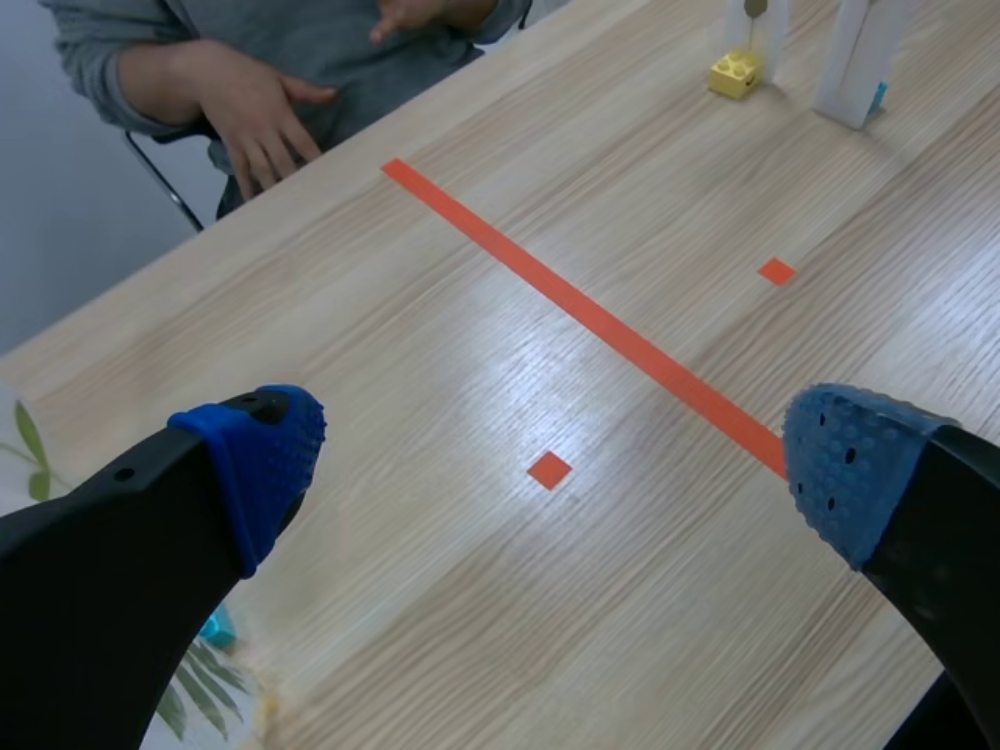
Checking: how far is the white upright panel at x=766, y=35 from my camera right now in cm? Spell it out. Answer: fifty-two centimetres
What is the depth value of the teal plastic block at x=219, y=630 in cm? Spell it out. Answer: thirty-four centimetres
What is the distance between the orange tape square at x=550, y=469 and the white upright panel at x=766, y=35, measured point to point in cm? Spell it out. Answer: forty-two centimetres
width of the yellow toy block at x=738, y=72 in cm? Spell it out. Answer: four centimetres
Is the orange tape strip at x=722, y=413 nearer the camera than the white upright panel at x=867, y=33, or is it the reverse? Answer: the orange tape strip
